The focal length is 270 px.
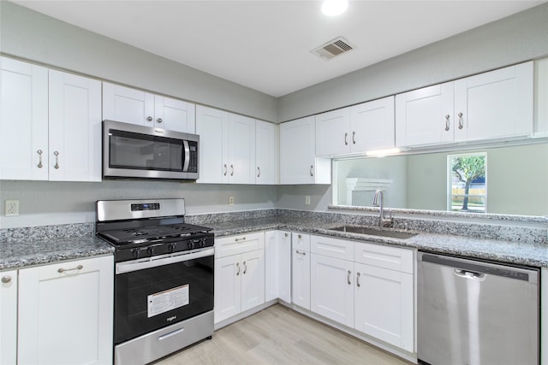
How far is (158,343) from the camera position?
198cm

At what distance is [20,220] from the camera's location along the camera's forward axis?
1935 mm

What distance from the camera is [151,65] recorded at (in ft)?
7.80

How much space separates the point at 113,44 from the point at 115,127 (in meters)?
0.71

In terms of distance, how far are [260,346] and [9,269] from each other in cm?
177

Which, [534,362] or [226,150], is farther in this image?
[226,150]

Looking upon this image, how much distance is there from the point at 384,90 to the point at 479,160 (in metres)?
1.02

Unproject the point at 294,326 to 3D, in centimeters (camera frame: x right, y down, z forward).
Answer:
(19, 137, 254)

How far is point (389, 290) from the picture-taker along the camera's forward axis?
2082mm

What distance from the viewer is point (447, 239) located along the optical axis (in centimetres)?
207

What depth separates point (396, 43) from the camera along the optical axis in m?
2.20

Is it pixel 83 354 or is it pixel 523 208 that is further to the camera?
pixel 523 208

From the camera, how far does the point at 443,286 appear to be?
5.97 ft

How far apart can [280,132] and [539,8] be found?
2.46m

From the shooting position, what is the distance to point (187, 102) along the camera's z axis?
2.63 metres

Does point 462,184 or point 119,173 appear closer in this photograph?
point 119,173

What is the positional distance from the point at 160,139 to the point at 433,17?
2.28 metres

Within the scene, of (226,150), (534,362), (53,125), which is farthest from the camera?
(226,150)

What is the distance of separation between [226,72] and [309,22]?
1.12m

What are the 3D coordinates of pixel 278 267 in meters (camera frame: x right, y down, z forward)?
(0.05, 0.94, 2.93)

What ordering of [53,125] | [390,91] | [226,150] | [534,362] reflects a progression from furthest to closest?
[226,150] > [390,91] > [53,125] > [534,362]

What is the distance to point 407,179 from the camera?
9.45ft

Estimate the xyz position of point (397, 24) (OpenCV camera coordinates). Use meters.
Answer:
(0.90, -1.15, 1.95)
